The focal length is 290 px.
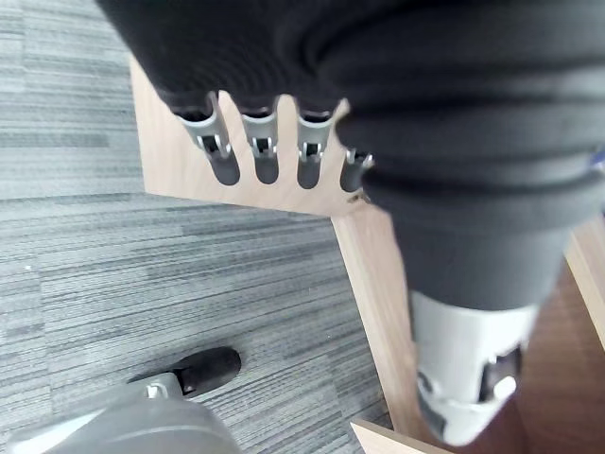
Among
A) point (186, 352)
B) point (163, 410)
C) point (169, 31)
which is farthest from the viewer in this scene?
point (186, 352)

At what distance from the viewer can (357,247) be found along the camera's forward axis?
26.71 inches

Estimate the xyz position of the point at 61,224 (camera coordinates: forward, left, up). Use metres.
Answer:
(0.487, 0.422, 0.016)

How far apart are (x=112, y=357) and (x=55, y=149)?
385mm

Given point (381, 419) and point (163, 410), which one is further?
point (381, 419)

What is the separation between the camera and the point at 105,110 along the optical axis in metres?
0.576

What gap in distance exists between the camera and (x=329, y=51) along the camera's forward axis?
5.2 centimetres

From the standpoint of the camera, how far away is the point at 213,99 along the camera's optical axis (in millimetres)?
105

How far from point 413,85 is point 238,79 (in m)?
0.047

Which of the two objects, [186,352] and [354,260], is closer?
[186,352]

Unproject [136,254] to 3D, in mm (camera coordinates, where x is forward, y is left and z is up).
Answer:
(520, 313, -38)

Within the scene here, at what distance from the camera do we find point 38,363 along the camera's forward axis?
42.3 cm

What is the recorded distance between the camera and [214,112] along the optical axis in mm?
114

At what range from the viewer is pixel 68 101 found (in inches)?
21.71

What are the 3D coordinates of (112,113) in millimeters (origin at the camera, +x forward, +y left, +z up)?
(581, 398, 246)

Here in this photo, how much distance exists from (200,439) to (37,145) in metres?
0.597

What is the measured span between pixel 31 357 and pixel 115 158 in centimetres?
35.9

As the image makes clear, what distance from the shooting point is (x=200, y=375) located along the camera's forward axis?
0.479 metres

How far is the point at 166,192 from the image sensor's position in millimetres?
503

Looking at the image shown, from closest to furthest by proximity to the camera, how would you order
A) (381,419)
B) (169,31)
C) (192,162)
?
1. (169,31)
2. (192,162)
3. (381,419)

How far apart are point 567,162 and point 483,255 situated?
0.018 meters

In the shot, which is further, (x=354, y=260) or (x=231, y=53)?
(x=354, y=260)

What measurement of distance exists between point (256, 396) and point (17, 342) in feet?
1.258
